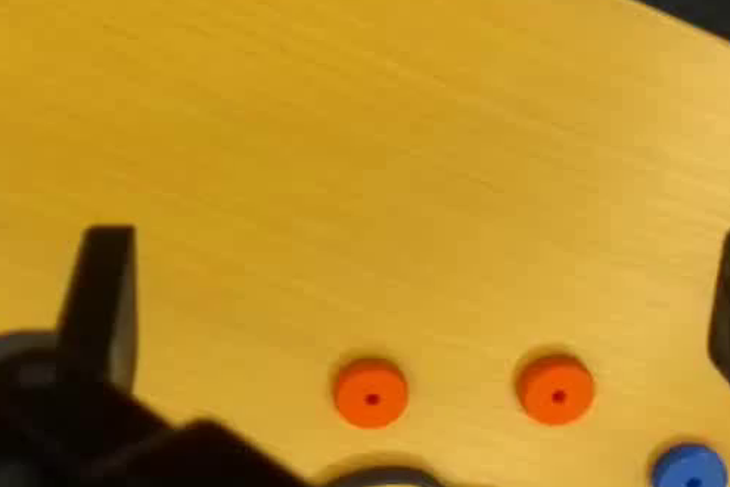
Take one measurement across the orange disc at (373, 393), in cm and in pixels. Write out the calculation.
Actual size ≈ 3.7 cm
Edges: (334, 393), (407, 393)
Size in the image = 407 - 334 = 73 px
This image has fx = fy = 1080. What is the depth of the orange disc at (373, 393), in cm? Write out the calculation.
Distance = focal length * actual size / size in the image = 1080 * 3.7 / 73 = 54.7 cm
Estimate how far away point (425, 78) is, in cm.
48.9
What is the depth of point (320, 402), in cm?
54.5
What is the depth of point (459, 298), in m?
0.53
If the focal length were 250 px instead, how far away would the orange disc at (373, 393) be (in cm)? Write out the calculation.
Distance = focal length * actual size / size in the image = 250 * 3.7 / 73 = 12.7 cm
